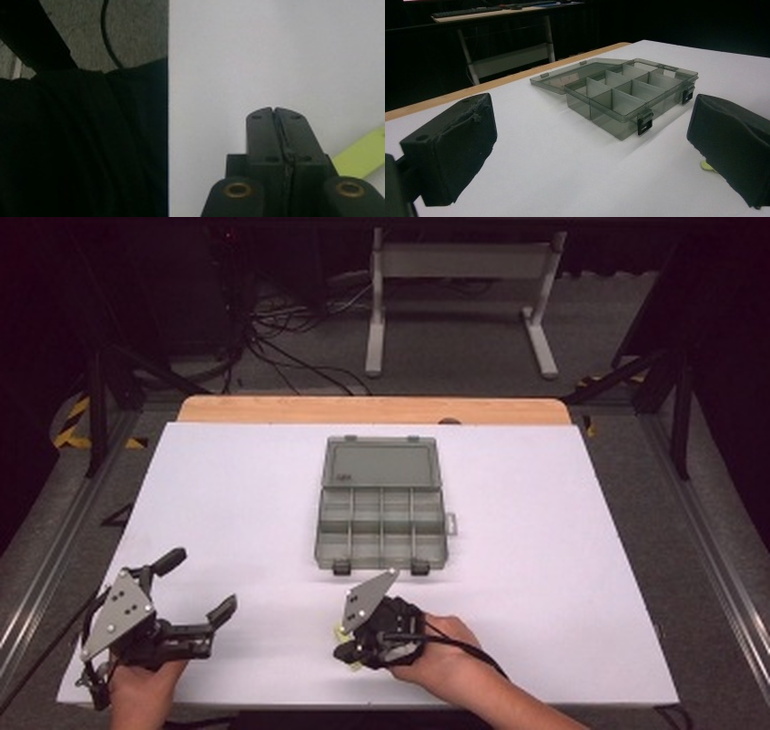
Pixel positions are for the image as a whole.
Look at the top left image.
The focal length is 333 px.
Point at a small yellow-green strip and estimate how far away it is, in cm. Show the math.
Location: (375, 150)
Opposite edges: (363, 137), (383, 164)
Span in the image = sqrt((383 - 363)**2 + (164 - 137)**2) = 34 px
Actual span ~ 1.3 cm
Depth = focal length * actual span / span in the image = 333 * 1.3 / 34 = 12.7 cm
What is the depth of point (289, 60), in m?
0.16
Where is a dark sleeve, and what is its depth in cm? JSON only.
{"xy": [36, 177], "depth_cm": 19.8}
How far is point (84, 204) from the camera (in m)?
0.21
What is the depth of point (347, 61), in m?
0.16
